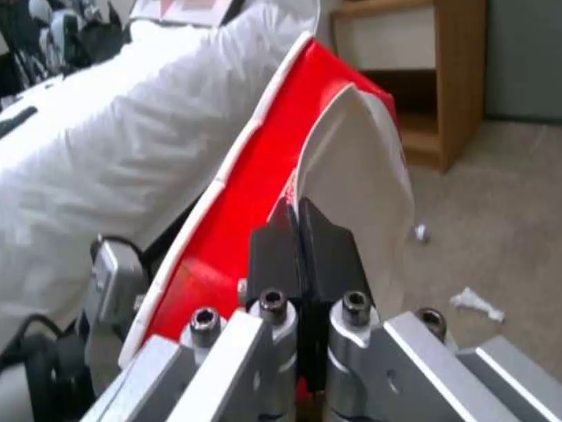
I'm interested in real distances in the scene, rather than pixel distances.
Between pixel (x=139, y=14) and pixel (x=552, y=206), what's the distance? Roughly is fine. 141 centimeters
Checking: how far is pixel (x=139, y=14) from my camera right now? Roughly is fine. 126 centimeters
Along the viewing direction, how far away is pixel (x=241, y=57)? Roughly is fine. 90 centimeters
